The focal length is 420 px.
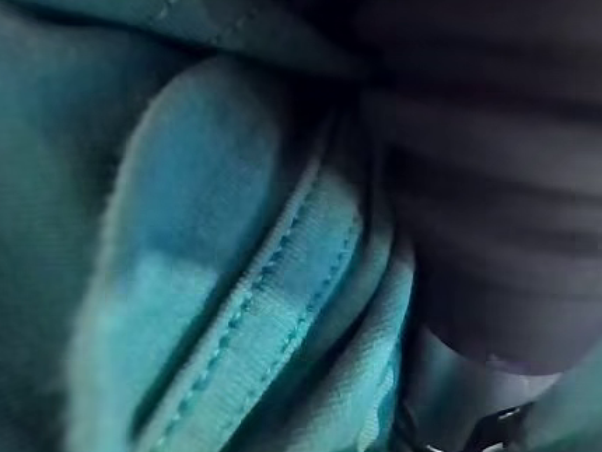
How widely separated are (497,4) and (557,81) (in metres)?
0.011

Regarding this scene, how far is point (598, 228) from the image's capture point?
5.9 cm

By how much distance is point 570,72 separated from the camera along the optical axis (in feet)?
0.154

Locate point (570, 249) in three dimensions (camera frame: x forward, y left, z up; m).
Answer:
(0.062, -0.041, -0.004)

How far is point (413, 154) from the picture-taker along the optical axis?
61 mm

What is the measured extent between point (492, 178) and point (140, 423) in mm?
56

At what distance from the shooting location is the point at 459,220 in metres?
0.062

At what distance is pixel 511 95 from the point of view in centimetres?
5.1

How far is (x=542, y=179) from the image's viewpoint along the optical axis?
0.054m

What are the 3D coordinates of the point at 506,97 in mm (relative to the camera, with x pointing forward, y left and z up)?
(52, -25, 15)

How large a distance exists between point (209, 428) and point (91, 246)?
3.0cm

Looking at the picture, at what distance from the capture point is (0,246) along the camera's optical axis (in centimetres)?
6.1

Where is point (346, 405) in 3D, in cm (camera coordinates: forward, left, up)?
(5.8, -0.7, -2.6)

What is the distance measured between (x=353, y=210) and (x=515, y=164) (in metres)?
0.022

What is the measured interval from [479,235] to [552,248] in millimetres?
11

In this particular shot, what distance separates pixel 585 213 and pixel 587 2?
28 millimetres

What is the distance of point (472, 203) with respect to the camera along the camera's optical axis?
2.37 inches

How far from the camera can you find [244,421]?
57mm
